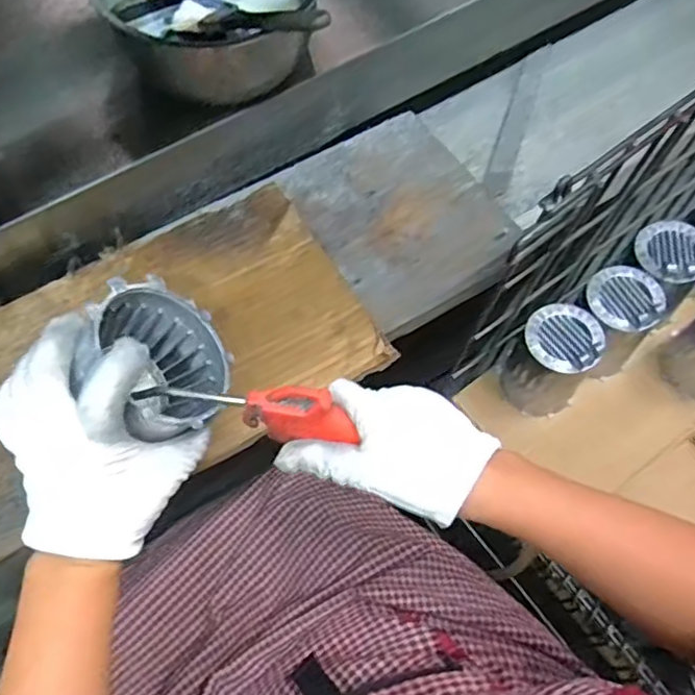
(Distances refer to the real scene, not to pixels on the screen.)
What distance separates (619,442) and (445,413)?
0.444 metres

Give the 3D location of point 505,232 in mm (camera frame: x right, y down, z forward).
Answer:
(142, -99, 581)

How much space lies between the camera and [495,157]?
72.4 cm

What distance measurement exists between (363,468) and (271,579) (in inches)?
11.28

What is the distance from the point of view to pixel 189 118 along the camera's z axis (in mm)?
569

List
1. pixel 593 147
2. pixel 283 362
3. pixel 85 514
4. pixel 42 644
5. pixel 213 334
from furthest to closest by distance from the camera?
pixel 593 147 → pixel 283 362 → pixel 213 334 → pixel 85 514 → pixel 42 644

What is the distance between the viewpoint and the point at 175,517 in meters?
0.762

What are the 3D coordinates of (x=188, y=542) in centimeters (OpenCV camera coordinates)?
(-18.0, 22.1, 68.2)

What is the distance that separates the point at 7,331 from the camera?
0.522m

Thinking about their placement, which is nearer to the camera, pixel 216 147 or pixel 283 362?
pixel 283 362

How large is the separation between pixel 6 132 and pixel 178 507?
44.5cm

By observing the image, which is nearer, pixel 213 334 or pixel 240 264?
pixel 213 334

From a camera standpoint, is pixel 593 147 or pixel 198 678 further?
pixel 593 147

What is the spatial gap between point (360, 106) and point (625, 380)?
455 mm

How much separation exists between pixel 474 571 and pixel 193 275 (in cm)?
37.1

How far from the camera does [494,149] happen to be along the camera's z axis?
0.727 m

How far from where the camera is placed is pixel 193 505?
2.540 feet

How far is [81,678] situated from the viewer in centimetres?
33.1

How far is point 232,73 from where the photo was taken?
538 millimetres

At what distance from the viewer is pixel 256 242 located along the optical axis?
0.570 meters

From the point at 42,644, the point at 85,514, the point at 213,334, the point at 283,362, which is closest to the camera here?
the point at 42,644

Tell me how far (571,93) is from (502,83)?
0.079m

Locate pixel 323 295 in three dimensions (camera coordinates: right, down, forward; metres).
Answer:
(-0.021, -0.041, 0.541)
